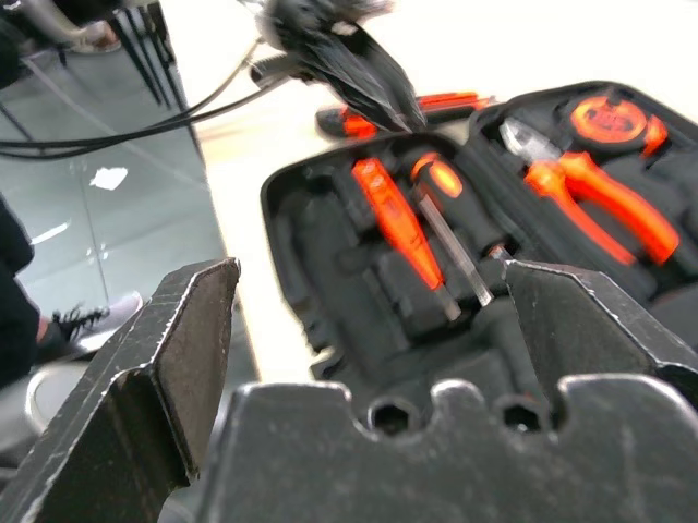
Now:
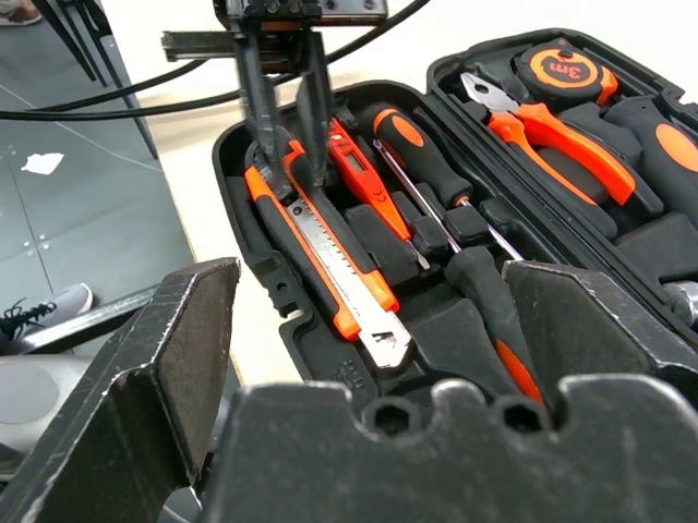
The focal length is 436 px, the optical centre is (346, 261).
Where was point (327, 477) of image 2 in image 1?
on the gripper
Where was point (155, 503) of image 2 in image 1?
on the gripper
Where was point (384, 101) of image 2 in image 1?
[428, 144]
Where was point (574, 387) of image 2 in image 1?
on the gripper
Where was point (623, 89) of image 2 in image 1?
[671, 145]
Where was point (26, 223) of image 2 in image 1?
[90, 234]
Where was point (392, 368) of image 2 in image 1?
hidden
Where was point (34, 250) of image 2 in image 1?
[95, 258]
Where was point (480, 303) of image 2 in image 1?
[508, 354]
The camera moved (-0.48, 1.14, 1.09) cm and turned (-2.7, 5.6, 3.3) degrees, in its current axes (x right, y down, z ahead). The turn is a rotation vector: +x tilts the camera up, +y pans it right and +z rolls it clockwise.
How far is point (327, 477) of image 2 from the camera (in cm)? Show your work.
Match in image 1: it moves with the camera, so can't triangulate
Depth ≈ 4.1 cm
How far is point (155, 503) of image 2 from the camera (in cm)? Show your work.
Match in image 1: it moves with the camera, so can't triangulate
Depth ≈ 6.2 cm
